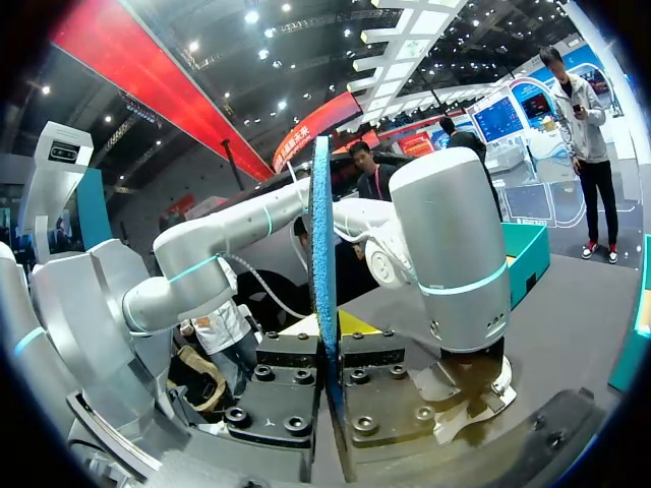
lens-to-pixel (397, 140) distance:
6.3 m
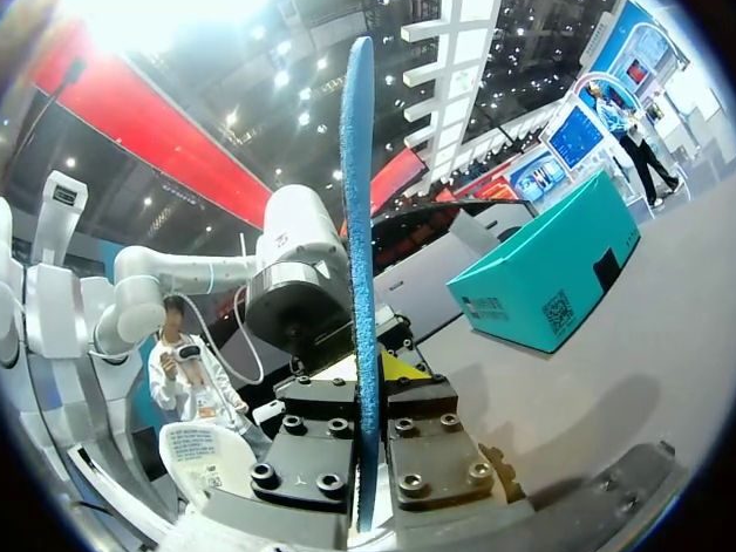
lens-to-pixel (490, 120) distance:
5.8 m
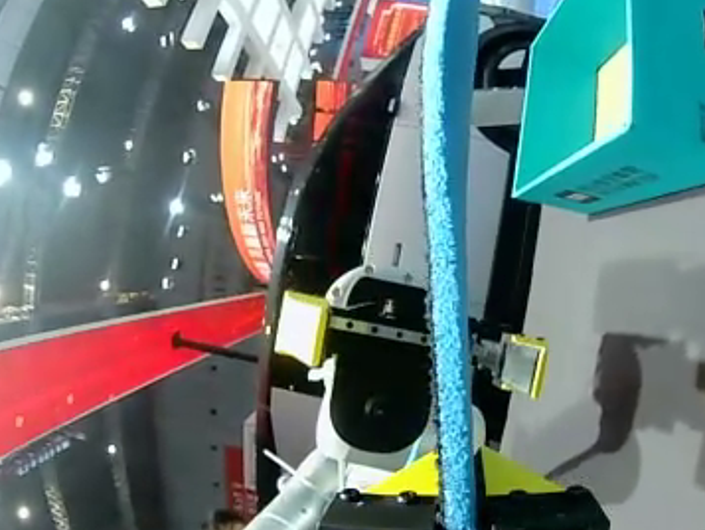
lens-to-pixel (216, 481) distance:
5.8 m
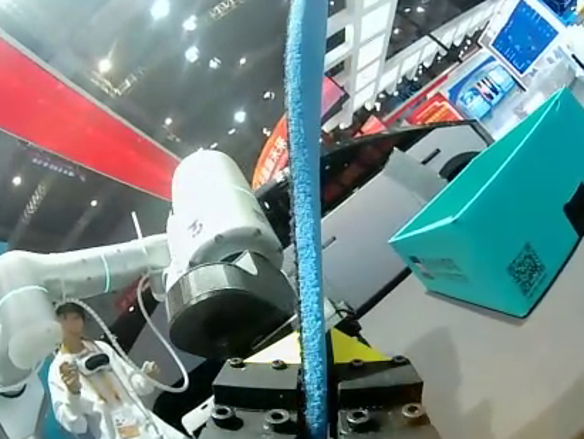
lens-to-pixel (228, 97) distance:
5.8 m
